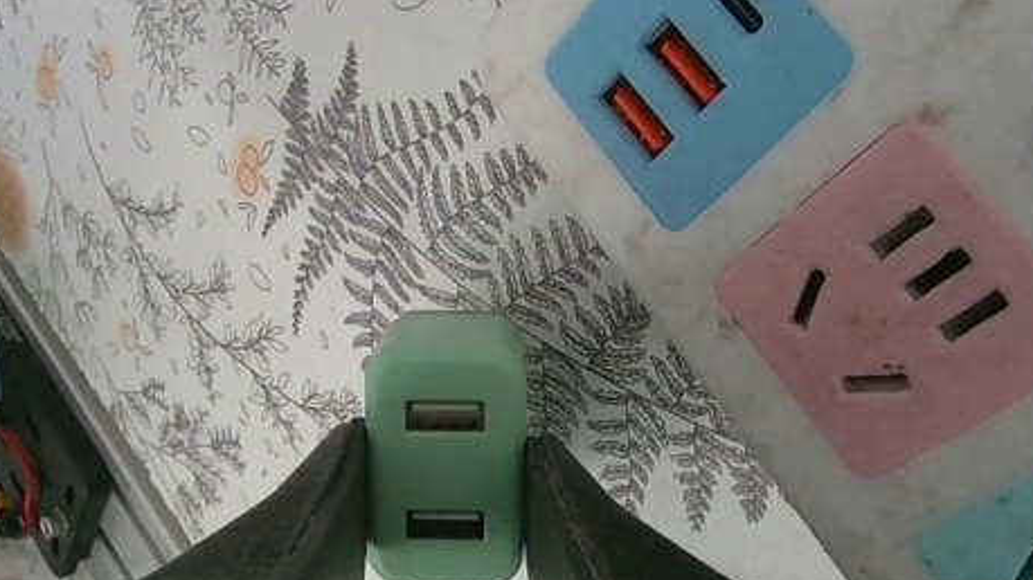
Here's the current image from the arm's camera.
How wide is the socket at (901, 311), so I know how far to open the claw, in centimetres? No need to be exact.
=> 3 cm
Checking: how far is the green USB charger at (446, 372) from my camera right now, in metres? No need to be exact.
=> 0.14 m
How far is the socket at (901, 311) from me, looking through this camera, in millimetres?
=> 108 mm
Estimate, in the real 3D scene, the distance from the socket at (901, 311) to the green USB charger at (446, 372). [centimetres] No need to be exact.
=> 6 cm
